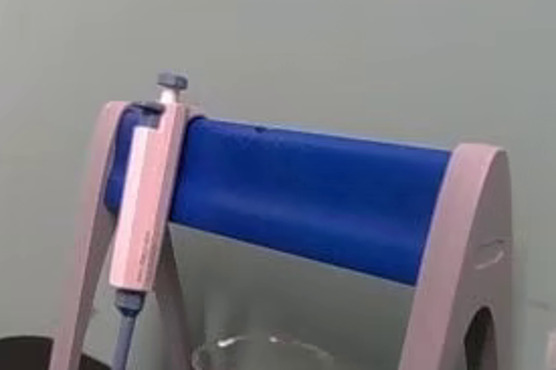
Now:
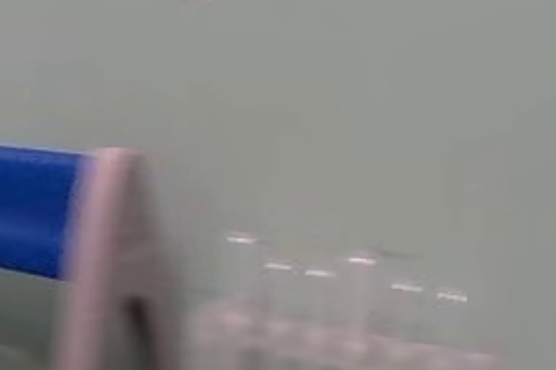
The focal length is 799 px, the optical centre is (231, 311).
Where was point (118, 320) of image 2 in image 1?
[461, 331]
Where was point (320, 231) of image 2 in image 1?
out of view
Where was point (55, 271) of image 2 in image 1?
[400, 274]
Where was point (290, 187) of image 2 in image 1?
out of view
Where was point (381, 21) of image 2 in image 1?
out of view
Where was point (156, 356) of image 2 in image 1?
out of view
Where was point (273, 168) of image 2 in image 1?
out of view
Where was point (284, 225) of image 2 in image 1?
out of view
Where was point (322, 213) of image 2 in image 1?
out of view
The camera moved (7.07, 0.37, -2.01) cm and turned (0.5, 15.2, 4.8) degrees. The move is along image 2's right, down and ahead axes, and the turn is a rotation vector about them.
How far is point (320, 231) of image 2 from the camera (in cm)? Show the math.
Match in image 1: out of view, so can't triangulate
Depth by eye ≈ 46.4 cm
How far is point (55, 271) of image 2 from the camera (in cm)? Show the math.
Match in image 1: (400, 274)
Lens distortion: small
Corrected for the turn = (400, 274) rotated by (-0.5, -15.2, -4.8) degrees = (182, 277)
Shift in x = 182 - 55 = 127 px
Pixels from centre = 182 - 231 = -49 px
Depth = (focal length × move right - pixels from centre × move ahead) / shift = (799 × 7.07 - (-49) × (-2.01)) / 127 = (5648.93 - 98.49) / 127 = 5550.44 / 127 = 43.7 cm
